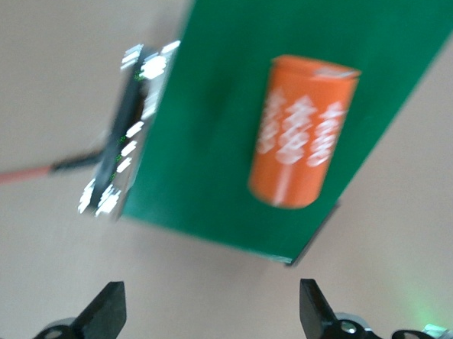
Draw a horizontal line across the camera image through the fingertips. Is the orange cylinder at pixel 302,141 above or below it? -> Above.
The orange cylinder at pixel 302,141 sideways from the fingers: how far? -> 4.8 centimeters right.
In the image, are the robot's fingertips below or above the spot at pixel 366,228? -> Below.
